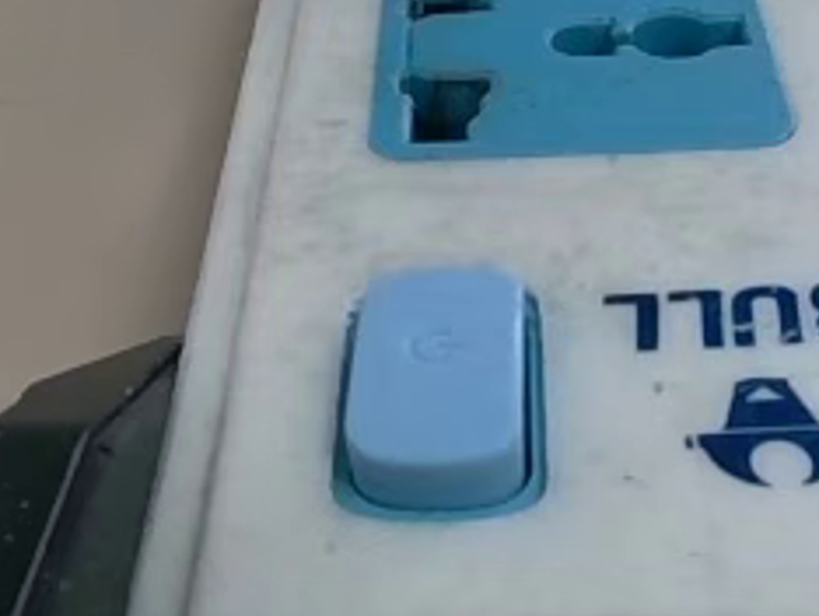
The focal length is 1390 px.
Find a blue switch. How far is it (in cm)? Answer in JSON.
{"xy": [439, 393], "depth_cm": 8.4}
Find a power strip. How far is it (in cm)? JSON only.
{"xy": [617, 523], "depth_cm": 8.0}
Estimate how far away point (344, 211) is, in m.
0.104
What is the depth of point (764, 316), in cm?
9.2
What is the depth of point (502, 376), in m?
0.085
